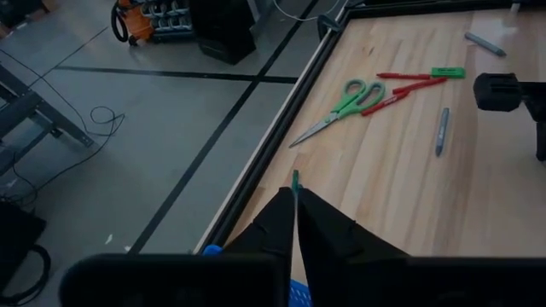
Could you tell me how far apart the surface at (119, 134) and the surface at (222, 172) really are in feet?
3.9 ft
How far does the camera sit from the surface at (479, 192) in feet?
1.1 ft
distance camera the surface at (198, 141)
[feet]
6.3 ft
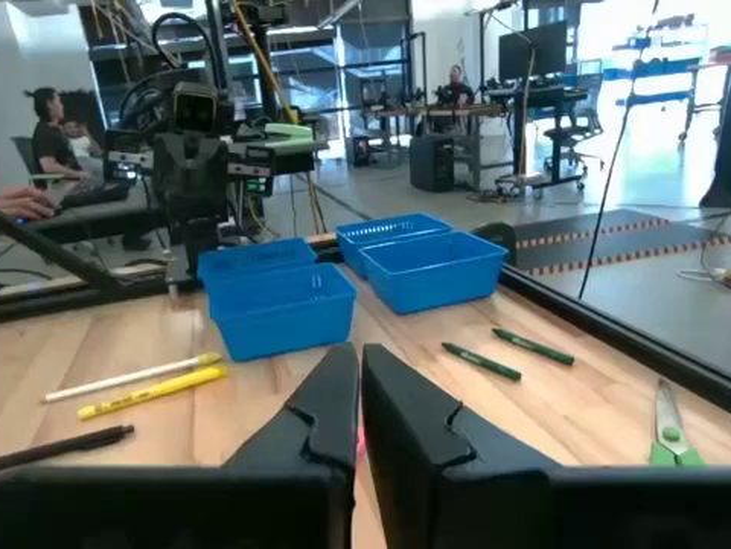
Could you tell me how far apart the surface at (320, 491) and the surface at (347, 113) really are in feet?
18.3 ft
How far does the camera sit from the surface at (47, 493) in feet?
0.1 ft
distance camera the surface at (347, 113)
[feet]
17.5 ft
